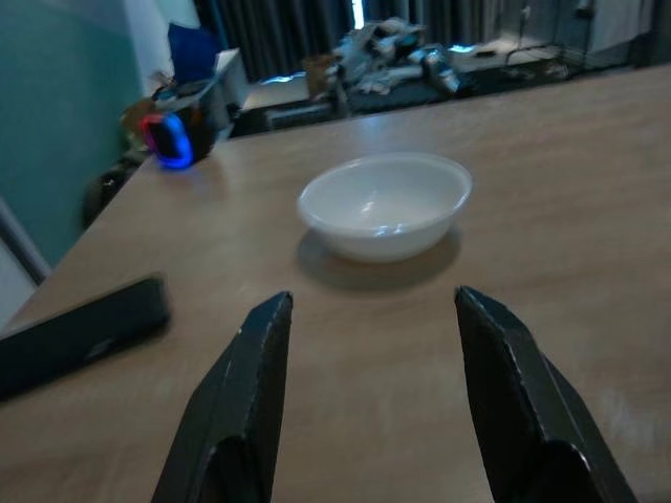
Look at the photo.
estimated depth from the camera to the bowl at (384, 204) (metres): 0.421
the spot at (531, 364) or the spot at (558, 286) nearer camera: spot at (531, 364)
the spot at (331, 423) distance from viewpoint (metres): 0.243
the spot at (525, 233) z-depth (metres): 0.371
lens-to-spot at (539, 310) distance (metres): 0.292
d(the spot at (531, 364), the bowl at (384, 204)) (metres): 0.353
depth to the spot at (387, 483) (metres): 0.210
